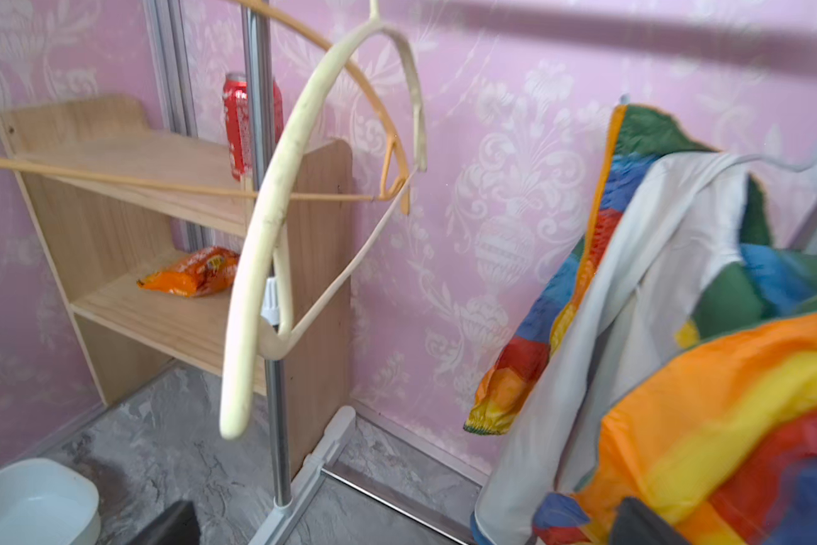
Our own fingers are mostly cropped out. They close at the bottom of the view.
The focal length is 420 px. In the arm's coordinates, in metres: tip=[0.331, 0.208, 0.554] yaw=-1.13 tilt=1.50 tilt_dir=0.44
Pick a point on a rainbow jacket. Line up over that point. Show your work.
Rainbow jacket: at (711, 369)
Spot straight below the gripper: below the picture
Offset right in the picture ~ 0.147 m
Offset up in the picture ~ 0.096 m
Picture right, in the arm's axes = (cos(yaw), sin(yaw)) = (cos(-1.13), sin(-1.13)) = (0.427, -0.904)
Picture up, in the arm's axes = (-sin(yaw), cos(yaw)) = (0.904, 0.427)
Move = offset right * picture right + offset up * picture up = 0.147 * (0.427, -0.904) + 0.096 * (0.904, 0.427) = (0.150, -0.092) m
Goal = tip + move = (0.331, 0.208) + (0.150, -0.092) = (0.481, 0.116) m
Distance to move = sqrt(0.150**2 + (-0.092)**2) = 0.176 m
Lined up to begin with (within 0.02 m)? 0.176 >= 0.02, so no
